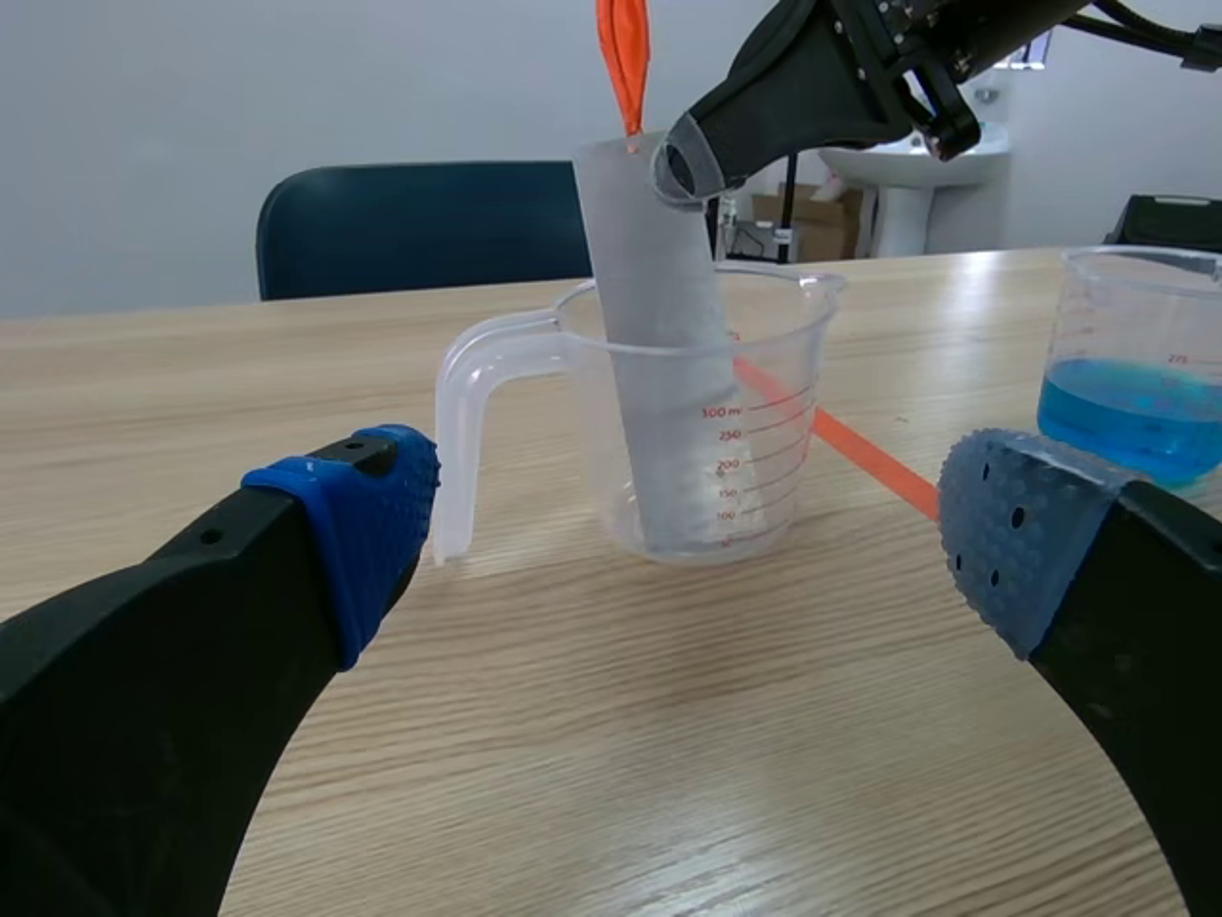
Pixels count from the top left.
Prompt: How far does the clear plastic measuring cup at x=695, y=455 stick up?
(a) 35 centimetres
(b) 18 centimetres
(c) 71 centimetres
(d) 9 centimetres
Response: (d) 9 centimetres

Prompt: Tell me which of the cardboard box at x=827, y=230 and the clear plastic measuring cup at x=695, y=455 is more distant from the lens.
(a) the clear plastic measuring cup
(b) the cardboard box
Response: (b) the cardboard box

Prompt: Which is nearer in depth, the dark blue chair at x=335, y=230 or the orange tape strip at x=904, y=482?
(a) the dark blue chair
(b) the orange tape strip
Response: (b) the orange tape strip

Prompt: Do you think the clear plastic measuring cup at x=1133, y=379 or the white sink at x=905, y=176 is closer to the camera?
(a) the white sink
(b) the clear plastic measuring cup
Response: (b) the clear plastic measuring cup

